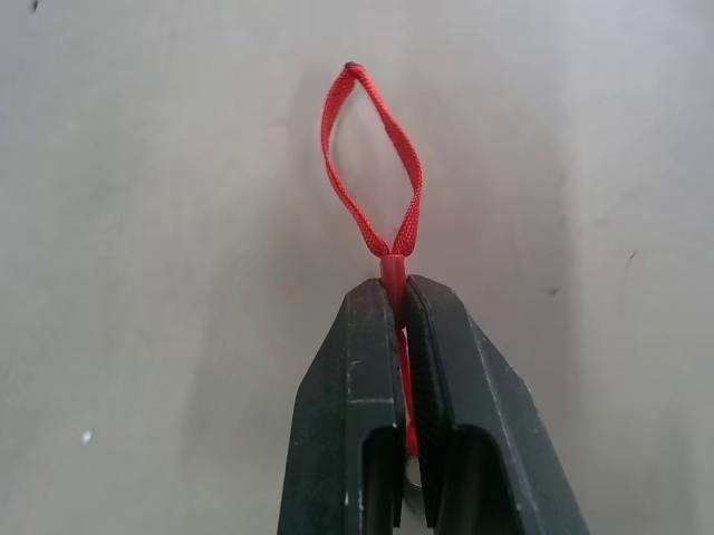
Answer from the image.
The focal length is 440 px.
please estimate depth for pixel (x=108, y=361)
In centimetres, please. ~10.8 centimetres
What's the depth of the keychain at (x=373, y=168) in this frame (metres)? ~0.115 metres
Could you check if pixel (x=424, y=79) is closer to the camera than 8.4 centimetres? No
